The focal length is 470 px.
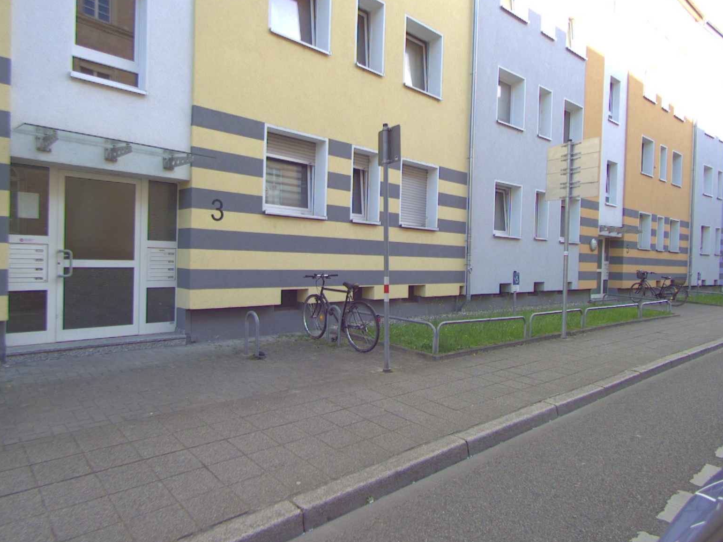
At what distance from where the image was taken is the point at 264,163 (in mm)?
7644

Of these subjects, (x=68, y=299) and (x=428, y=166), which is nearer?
(x=68, y=299)

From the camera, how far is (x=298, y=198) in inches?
322

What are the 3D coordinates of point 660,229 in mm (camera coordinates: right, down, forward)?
(12144, -1624, 19594)

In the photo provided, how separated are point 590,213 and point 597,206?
0.52 meters

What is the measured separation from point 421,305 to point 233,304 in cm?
465

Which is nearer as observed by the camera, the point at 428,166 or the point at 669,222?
the point at 428,166

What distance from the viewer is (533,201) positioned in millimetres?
12923

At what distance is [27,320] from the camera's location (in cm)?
541

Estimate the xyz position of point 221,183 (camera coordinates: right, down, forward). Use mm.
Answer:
(-2047, -1233, 6672)

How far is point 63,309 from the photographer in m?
5.66

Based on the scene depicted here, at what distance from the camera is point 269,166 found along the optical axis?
7791 millimetres

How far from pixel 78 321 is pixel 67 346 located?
47cm

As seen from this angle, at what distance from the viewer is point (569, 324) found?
9.46 m

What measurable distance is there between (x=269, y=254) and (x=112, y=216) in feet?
9.95

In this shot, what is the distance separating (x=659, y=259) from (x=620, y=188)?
14.6ft

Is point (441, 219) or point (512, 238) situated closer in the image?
point (441, 219)

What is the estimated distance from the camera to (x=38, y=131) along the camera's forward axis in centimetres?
513

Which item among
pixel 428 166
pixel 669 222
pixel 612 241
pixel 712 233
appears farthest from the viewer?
pixel 712 233

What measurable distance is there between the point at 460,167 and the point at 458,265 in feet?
7.17

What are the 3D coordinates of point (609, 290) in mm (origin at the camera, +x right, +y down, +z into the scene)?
(8955, 677, 17357)

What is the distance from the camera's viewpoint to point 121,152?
5429 millimetres

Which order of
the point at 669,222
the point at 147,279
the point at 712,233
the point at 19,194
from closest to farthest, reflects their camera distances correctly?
1. the point at 19,194
2. the point at 147,279
3. the point at 669,222
4. the point at 712,233
